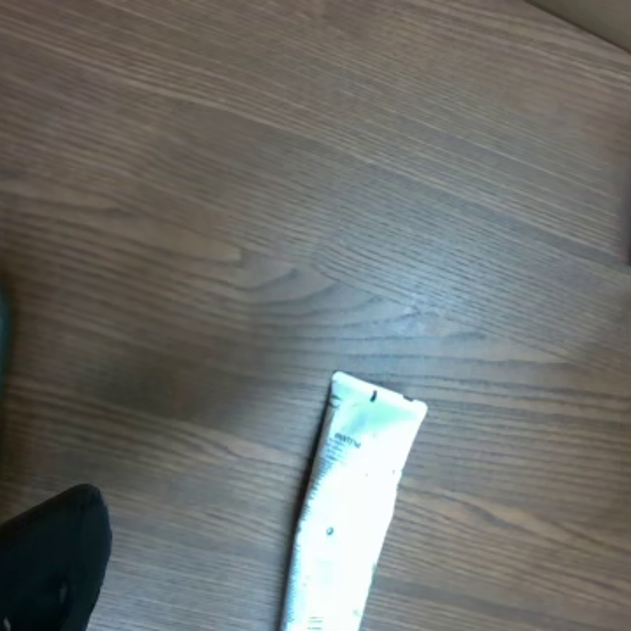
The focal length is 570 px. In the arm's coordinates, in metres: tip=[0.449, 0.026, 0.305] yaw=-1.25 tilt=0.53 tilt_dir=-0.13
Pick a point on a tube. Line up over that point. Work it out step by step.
Tube: pixel (370, 423)
Spot straight below the gripper: (286, 373)
Offset right in the image ≈ 0.057 m
Offset up in the image ≈ -0.033 m
Image right, in the arm's axes = (cos(yaw), sin(yaw)) = (cos(-1.25), sin(-1.25)) = (0.315, -0.949)
Image up, in the arm's axes = (-sin(yaw), cos(yaw)) = (0.949, 0.315)
Move = offset right × image right + offset up × image up = 0.057 × (0.315, -0.949) + (-0.033) × (0.949, 0.315) = (-0.013, -0.064) m
New position = tip + move = (0.449, 0.026) + (-0.013, -0.064) = (0.436, -0.038) m
Length of the move = √((-0.013)² + (-0.064)²) = 0.065 m
Lined up before moving (within 0.02 m)? 0.065 ≥ 0.02, so no
